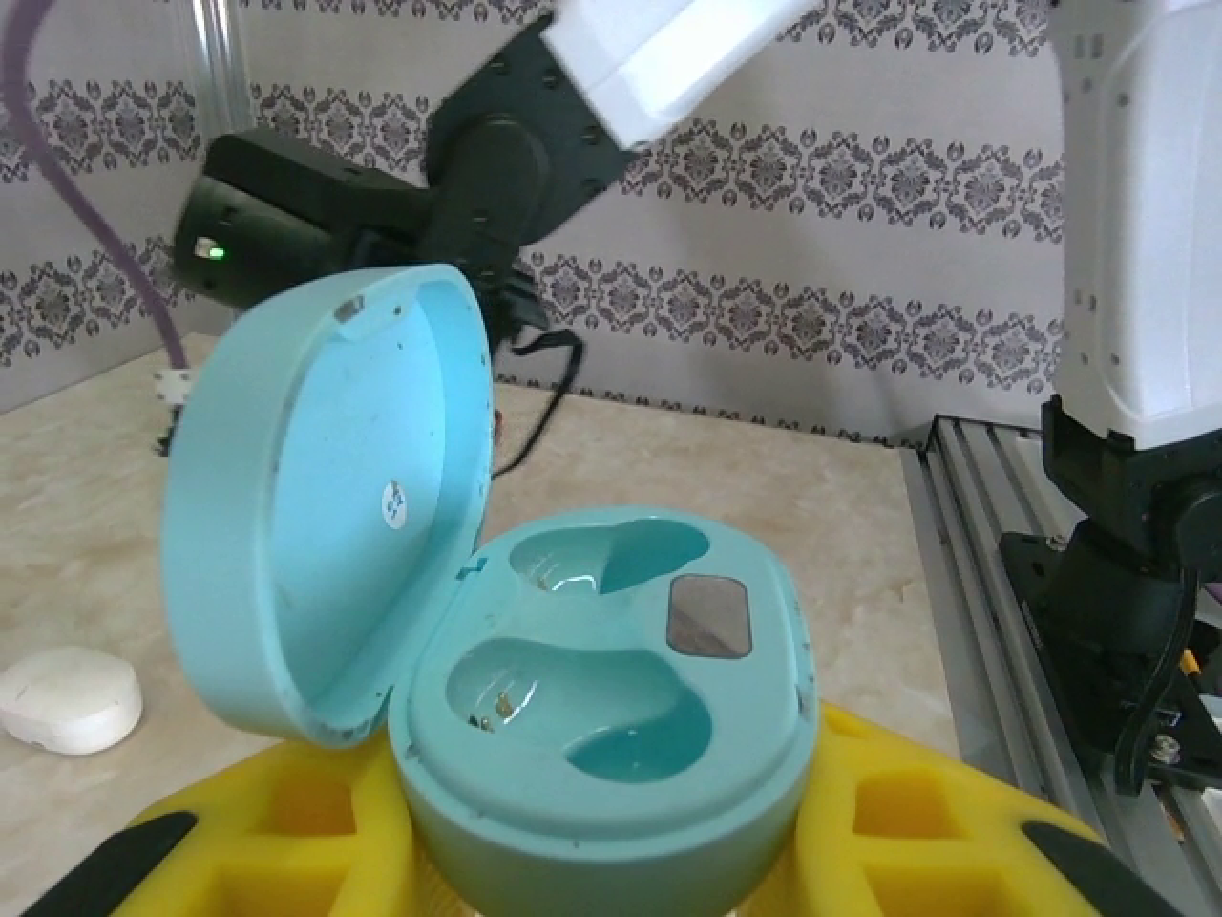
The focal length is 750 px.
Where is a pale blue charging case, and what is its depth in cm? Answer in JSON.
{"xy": [592, 692], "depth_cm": 7.4}
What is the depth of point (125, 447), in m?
0.56
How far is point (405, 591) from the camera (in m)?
0.09
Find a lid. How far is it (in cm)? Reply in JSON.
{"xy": [333, 449], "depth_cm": 7.7}
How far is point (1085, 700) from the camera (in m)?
0.38
